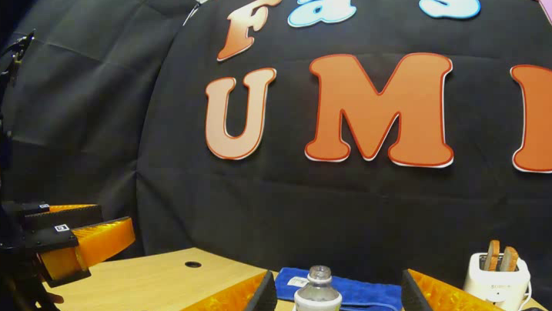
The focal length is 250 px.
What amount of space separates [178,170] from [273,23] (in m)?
0.669

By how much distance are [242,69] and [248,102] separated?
0.498 ft

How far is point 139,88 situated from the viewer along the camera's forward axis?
37.73 inches

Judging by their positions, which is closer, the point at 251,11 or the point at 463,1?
the point at 463,1

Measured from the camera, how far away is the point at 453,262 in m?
0.378

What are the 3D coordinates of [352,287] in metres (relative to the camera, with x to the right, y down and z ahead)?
(0.150, 0.327, 0.445)

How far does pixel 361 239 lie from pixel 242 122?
48.7cm

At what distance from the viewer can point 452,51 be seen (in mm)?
410

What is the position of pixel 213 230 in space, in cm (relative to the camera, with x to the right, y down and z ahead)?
(-21.2, 26.6, 74.7)

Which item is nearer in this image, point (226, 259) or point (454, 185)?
point (454, 185)

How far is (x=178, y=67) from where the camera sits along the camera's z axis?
99.1 centimetres

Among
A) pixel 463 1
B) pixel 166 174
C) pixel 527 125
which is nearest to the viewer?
pixel 527 125

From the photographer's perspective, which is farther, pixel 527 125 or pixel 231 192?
pixel 231 192

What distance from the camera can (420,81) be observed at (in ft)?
1.464

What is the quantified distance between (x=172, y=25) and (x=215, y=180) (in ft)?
3.453

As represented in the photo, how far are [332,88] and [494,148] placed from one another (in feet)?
1.322

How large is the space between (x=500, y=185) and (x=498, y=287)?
9.76 inches

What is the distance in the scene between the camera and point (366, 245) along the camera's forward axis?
491mm

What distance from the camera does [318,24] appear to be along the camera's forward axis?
0.633 meters

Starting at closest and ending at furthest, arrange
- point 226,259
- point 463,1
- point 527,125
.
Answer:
1. point 527,125
2. point 463,1
3. point 226,259

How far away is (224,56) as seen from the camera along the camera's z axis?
83.4 cm

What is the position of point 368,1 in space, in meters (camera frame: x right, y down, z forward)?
(0.232, -0.522, 0.554)

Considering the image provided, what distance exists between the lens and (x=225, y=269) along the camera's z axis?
621mm
